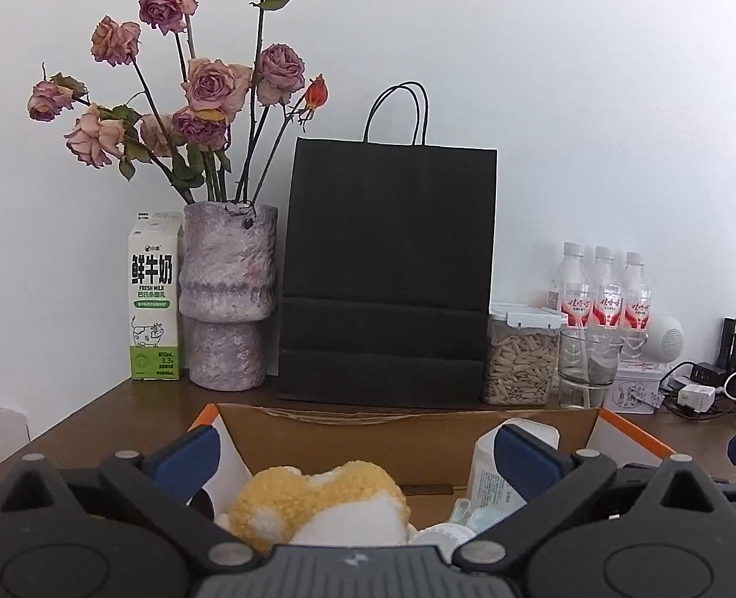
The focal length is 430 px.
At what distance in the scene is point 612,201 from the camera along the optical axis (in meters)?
0.609

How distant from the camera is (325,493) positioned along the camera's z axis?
0.668 feet

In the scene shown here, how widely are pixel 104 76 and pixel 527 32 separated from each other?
0.721 metres

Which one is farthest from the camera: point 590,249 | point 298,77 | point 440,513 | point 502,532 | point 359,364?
point 590,249

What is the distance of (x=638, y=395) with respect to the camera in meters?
0.500

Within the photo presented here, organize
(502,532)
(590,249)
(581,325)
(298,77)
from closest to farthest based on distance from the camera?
(502,532) < (298,77) < (581,325) < (590,249)

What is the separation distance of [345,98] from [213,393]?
1.489 ft

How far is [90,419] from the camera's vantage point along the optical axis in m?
0.386

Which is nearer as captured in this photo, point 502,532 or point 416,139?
point 502,532

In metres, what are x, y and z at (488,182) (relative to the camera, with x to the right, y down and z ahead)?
(0.145, -0.141, 0.493)

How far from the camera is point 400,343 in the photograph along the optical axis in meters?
0.517

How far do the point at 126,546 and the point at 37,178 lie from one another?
824mm

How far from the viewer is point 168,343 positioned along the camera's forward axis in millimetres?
537

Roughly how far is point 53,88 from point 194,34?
27.4cm

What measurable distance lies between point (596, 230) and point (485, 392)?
32.4cm

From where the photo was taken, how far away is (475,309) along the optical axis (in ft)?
1.674

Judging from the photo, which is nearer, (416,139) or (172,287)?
(172,287)

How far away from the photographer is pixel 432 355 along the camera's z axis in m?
0.517

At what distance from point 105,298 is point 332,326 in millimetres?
406

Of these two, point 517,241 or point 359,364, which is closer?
point 359,364

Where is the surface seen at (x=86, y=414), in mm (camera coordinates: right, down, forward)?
(-318, 126, 399)

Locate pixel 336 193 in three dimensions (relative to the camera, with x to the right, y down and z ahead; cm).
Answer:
(-3.8, -12.7, 50.8)

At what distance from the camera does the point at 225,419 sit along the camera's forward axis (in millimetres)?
301
